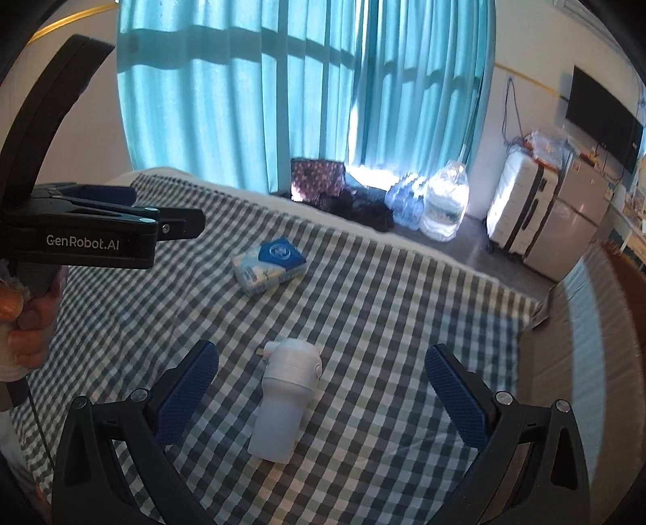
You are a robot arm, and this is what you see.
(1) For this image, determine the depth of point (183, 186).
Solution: 379 mm
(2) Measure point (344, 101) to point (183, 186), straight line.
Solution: 1519 mm
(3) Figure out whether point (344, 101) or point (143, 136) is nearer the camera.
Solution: point (143, 136)
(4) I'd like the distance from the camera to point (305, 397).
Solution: 156 mm
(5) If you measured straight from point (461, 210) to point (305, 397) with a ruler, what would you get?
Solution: 1332 mm
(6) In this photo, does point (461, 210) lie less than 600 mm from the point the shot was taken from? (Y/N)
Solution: N
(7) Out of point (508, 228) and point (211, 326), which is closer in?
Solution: point (211, 326)
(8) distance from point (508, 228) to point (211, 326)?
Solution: 1528 mm
